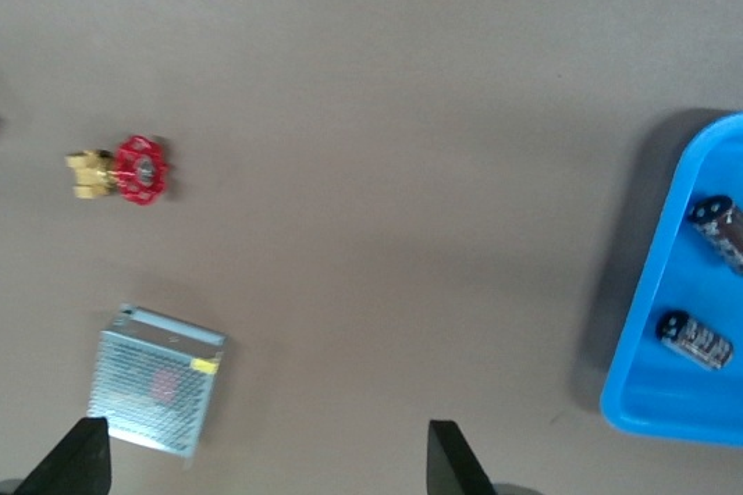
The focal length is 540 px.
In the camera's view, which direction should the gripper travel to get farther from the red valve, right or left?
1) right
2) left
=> 1) right
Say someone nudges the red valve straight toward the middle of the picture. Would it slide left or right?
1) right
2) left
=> 1) right
